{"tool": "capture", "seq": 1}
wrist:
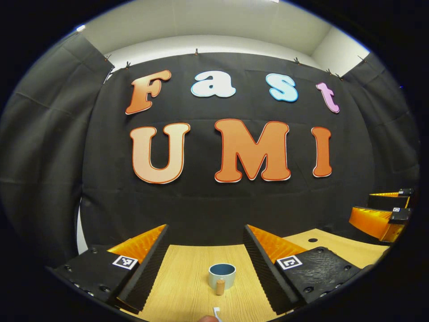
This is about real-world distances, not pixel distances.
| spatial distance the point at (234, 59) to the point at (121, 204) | 124.3 cm |
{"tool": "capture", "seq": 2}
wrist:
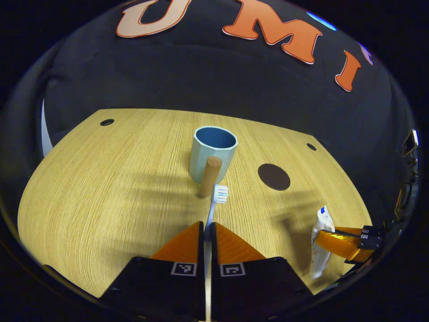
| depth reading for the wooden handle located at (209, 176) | 22.0 cm |
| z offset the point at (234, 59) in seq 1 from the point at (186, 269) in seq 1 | 37.1 cm |
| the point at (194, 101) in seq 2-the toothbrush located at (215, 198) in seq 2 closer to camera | The toothbrush located at (215, 198) in seq 2 |
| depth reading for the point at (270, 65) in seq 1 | 74.7 cm |
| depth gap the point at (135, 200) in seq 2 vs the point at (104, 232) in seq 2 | 6.5 cm |
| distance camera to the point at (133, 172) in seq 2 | 26.0 cm |
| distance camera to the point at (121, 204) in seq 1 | 62.7 cm |
